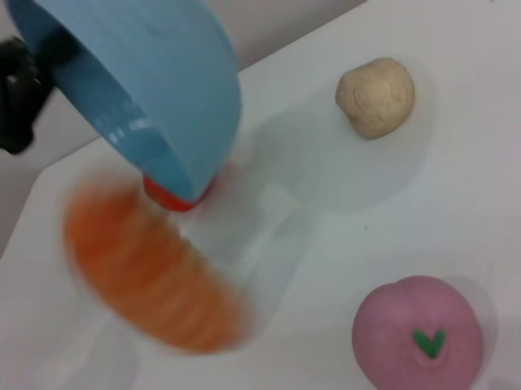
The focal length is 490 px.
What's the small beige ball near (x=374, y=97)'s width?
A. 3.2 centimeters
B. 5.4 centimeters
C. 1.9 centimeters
B
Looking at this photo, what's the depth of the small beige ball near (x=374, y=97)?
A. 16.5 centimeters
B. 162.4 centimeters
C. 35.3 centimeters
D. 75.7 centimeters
C
